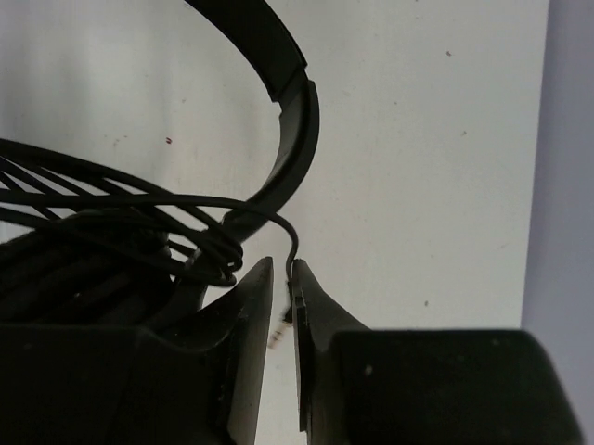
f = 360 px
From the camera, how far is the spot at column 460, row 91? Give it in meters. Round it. It's about 0.42 m away.
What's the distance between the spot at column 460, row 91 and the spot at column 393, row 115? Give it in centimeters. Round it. I get 11 cm.
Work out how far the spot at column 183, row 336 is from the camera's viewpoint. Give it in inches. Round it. Maybe 3 in.
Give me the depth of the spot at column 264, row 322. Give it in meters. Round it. About 0.12 m from the camera.
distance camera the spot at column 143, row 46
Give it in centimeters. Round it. The camera is 25 cm from the spot at column 143, row 46.
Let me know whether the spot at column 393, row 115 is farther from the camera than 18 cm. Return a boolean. true
